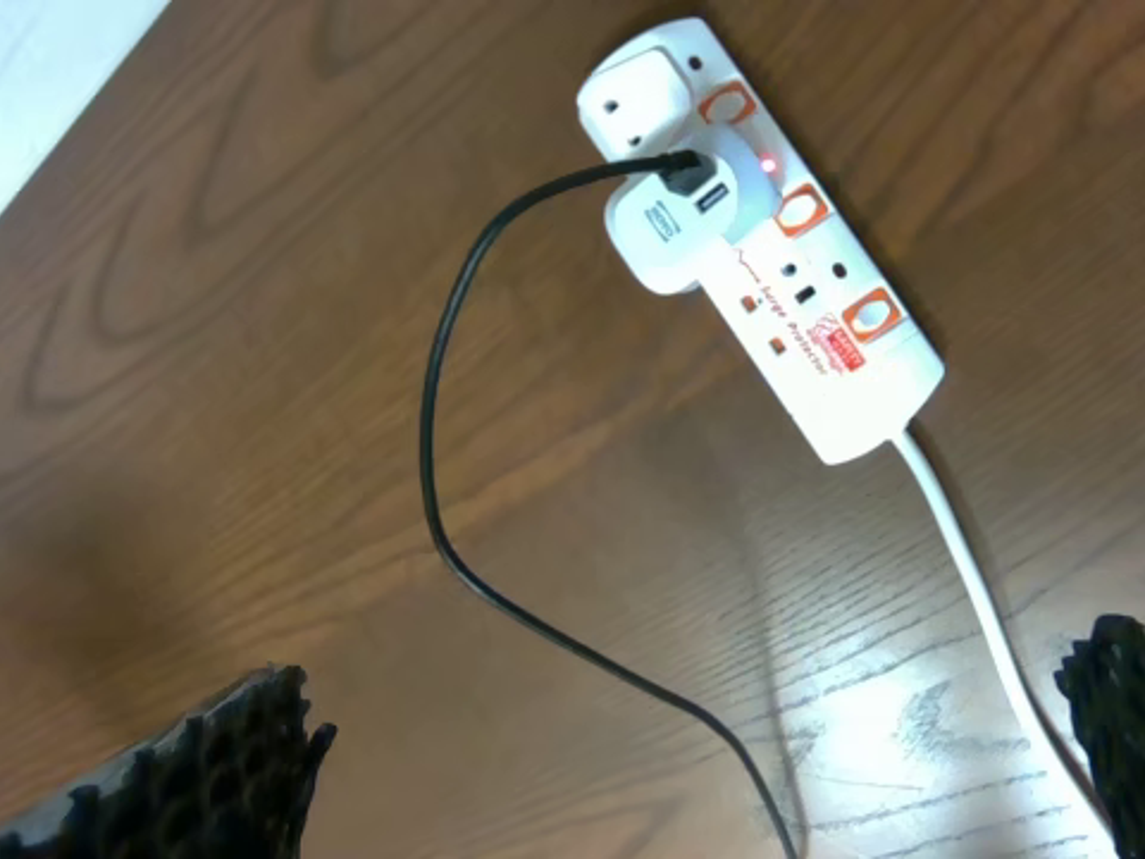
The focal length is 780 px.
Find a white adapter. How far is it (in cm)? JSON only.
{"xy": [733, 230], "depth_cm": 30.7}
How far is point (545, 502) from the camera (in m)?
0.42
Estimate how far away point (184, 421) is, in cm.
48.7
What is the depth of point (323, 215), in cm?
43.0
